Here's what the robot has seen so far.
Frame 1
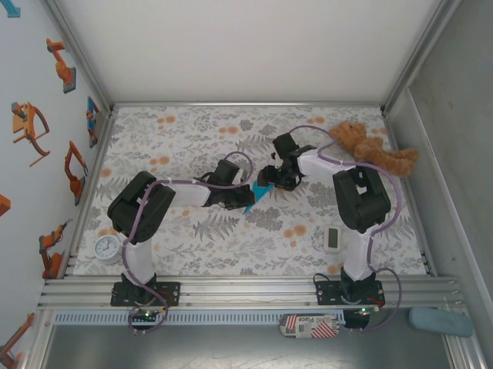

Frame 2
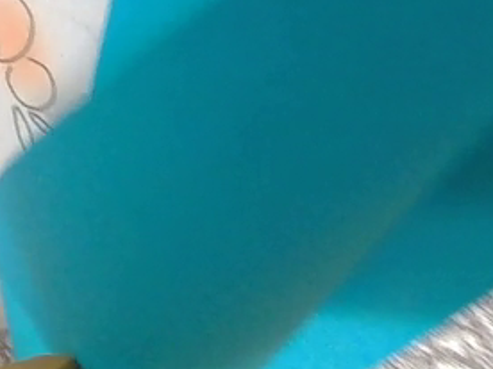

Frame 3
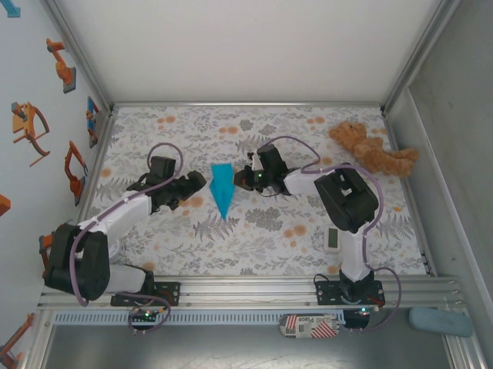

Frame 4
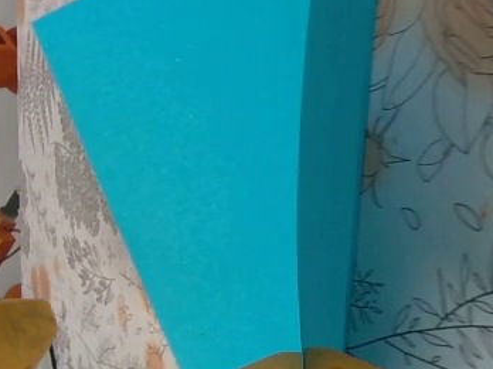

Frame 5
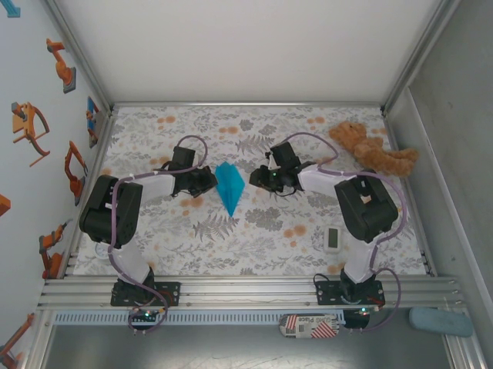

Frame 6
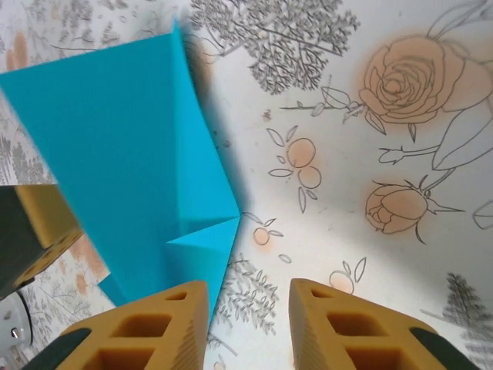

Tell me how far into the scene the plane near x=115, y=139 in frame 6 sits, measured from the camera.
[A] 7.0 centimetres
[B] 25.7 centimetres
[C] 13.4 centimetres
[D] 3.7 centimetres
C
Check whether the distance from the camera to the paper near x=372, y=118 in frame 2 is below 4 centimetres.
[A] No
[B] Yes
A
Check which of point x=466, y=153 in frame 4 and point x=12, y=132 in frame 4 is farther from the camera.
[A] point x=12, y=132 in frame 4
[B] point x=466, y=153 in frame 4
A
